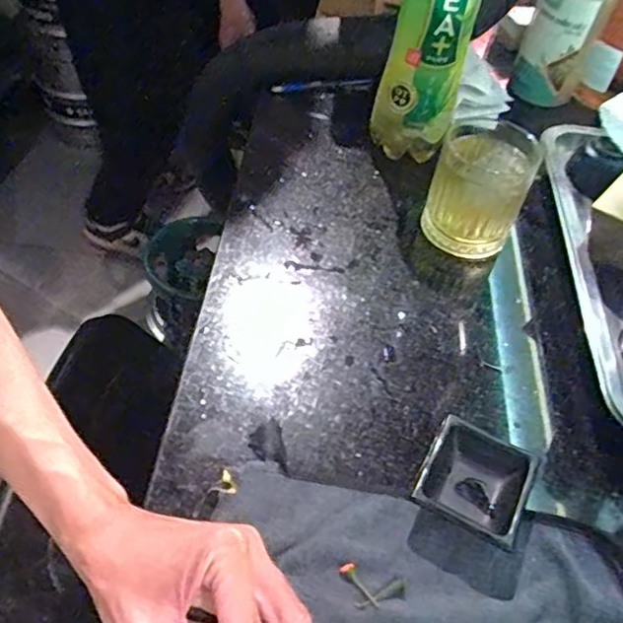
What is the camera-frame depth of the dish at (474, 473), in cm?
40.6
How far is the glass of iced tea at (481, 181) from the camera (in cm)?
56.7
